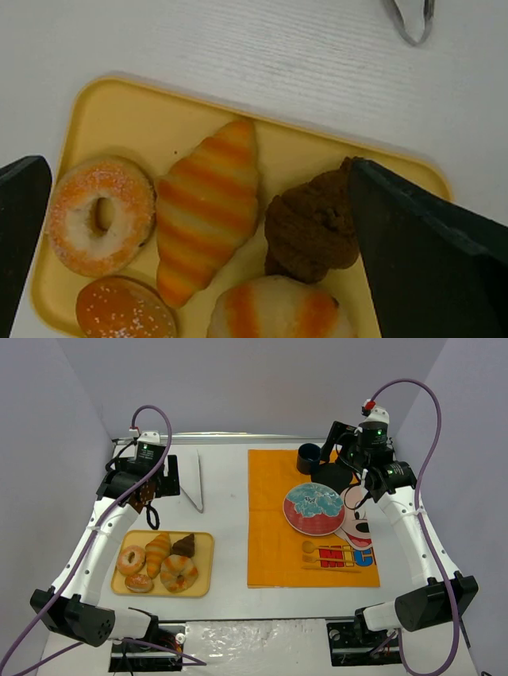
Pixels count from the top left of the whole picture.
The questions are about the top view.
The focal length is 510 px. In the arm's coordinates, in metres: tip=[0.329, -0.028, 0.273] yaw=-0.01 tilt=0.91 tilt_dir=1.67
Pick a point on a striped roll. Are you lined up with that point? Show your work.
Striped roll: pixel (282, 331)
Spot straight below the gripper: (255, 138)
Error right in the picture ≈ 0.021 m
Error up in the picture ≈ -0.125 m
Picture right, in the arm's axes = (cos(yaw), sin(yaw)) = (cos(-0.01), sin(-0.01)) = (1.000, -0.010)
Picture up, in the arm's axes = (-sin(yaw), cos(yaw)) = (0.010, 1.000)
Move = error right × picture right + error up × picture up = 0.021 × (1.000, -0.010) + (-0.125) × (0.010, 1.000) = (0.020, -0.125) m
Target = tip + move = (0.329, -0.028) + (0.020, -0.125) = (0.349, -0.153) m
Length of the move = √(0.020² + (-0.125)²) = 0.127 m
Lined up (within 0.02 m)? 0.127 ≥ 0.02, so no
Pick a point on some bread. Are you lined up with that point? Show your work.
Bread: pixel (313, 225)
Spot straight below the gripper: (255, 138)
Error right in the picture ≈ 0.042 m
Error up in the picture ≈ -0.059 m
Picture right, in the arm's axes = (cos(yaw), sin(yaw)) = (cos(-0.01), sin(-0.01)) = (1.000, -0.010)
Picture up, in the arm's axes = (-sin(yaw), cos(yaw)) = (0.010, 1.000)
Move = error right × picture right + error up × picture up = 0.042 × (1.000, -0.010) + (-0.059) × (0.010, 1.000) = (0.041, -0.059) m
Target = tip + move = (0.329, -0.028) + (0.041, -0.059) = (0.370, -0.087) m
Length of the move = √(0.041² + (-0.059)²) = 0.072 m
Lined up (within 0.02 m)? 0.072 ≥ 0.02, so no
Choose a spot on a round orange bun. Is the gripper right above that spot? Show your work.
Round orange bun: pixel (128, 317)
Spot straight below the gripper: (255, 138)
Error right in the picture ≈ -0.095 m
Error up in the picture ≈ -0.135 m
Picture right, in the arm's axes = (cos(yaw), sin(yaw)) = (cos(-0.01), sin(-0.01)) = (1.000, -0.010)
Picture up, in the arm's axes = (-sin(yaw), cos(yaw)) = (0.010, 1.000)
Move = error right × picture right + error up × picture up = -0.095 × (1.000, -0.010) + (-0.135) × (0.010, 1.000) = (-0.096, -0.134) m
Target = tip + move = (0.329, -0.028) + (-0.096, -0.134) = (0.233, -0.162) m
Length of the move = √((-0.096)² + (-0.134)²) = 0.165 m
Lined up (within 0.02 m)? 0.165 ≥ 0.02, so no
